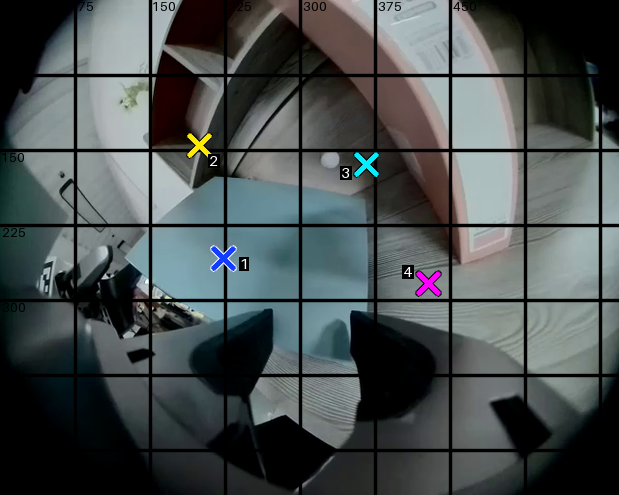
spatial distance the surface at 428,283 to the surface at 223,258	0.205 m
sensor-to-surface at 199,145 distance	0.232 m
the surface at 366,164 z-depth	0.310 m
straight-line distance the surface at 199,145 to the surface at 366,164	0.378 m
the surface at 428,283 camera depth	0.127 m
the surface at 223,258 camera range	0.120 m
